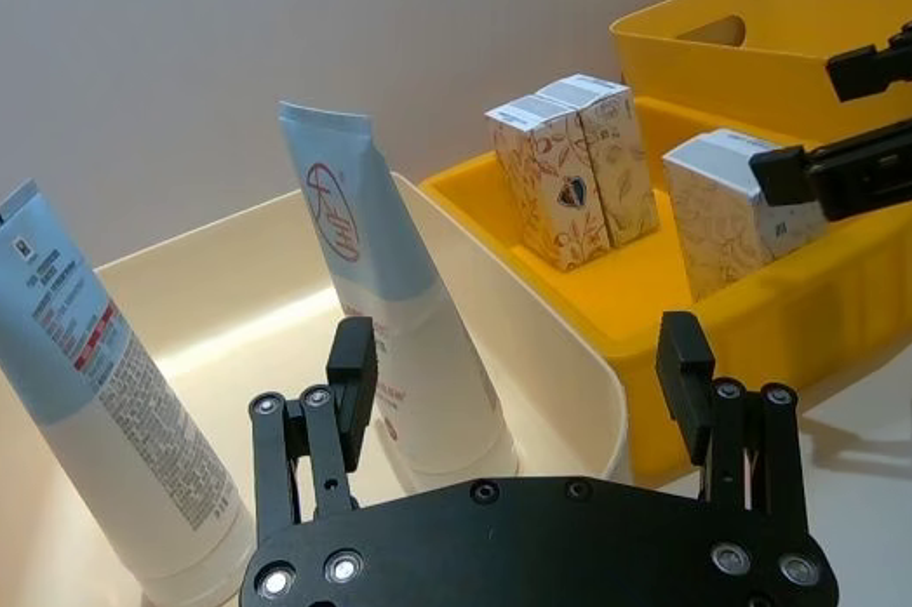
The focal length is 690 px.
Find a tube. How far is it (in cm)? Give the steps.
Location: (154, 484)
Edges: (47, 443), (159, 370)
Span in the image = √((159 − 47)² + (443 − 370)²) = 134 px
True span ≈ 4.7 cm
Depth = focal length × true span ÷ span in the image = 690 × 4.7 ÷ 134 = 24.2 cm
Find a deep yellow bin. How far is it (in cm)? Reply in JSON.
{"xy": [742, 61], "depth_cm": 38.1}
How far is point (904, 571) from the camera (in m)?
0.223
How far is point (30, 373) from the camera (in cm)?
21.6
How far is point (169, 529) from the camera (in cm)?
25.6
